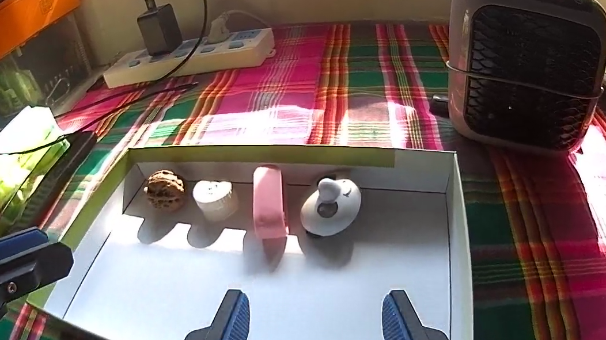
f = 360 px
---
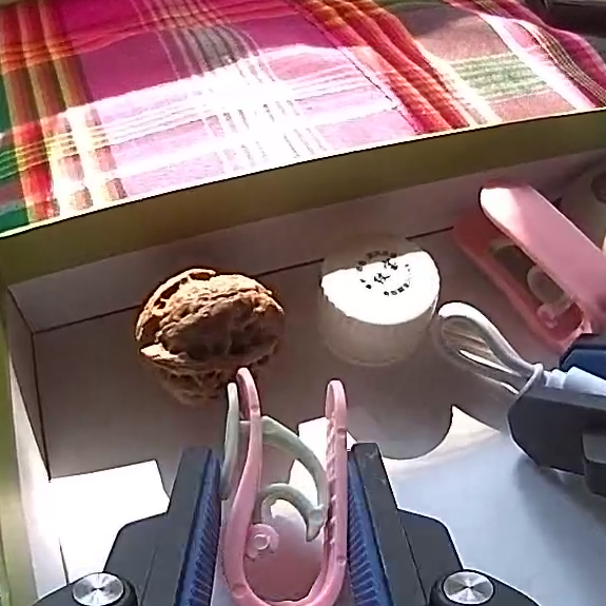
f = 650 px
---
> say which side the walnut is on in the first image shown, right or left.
left
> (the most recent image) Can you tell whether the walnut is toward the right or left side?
left
